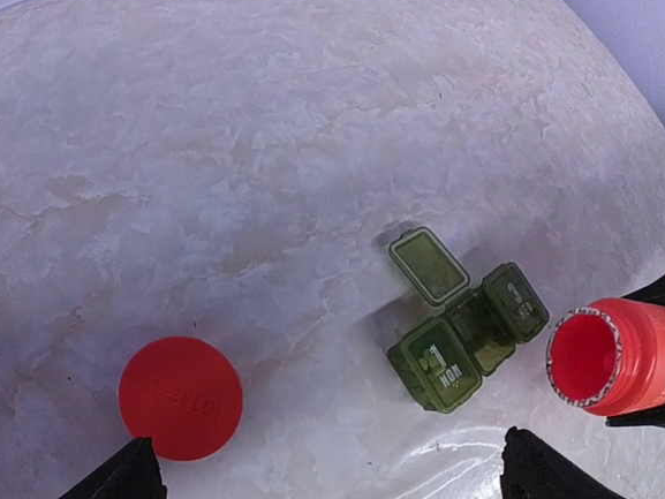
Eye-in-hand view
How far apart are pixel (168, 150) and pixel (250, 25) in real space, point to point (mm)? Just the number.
122
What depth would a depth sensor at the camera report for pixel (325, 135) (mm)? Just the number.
235
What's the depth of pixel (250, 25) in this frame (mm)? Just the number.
257
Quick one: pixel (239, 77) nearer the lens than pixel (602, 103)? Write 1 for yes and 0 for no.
1
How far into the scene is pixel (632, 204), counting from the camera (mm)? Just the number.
313
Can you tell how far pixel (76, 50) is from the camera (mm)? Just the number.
213
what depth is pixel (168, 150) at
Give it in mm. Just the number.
204
